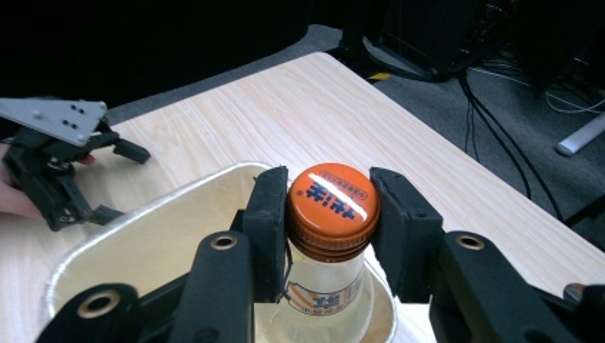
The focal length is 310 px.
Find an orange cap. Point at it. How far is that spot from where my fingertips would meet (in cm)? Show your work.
Where the fingertips would meet: at (326, 189), depth ≈ 11.2 cm
Orange cap: at (333, 196), depth ≈ 8.9 cm
Forward = object depth - fingertip depth = 8.9 - 11.2 = -2.3 cm
Right of the fingertips ≈ 0.0 cm
Down from the fingertips ≈ 0.1 cm
Straight-line distance = √(forward² + right² + down²) = √((-2.3)² + 0.0² + 0.1²) = 2.3 cm
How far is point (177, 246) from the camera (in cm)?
24.7
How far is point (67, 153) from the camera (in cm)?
30.4
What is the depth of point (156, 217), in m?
0.21
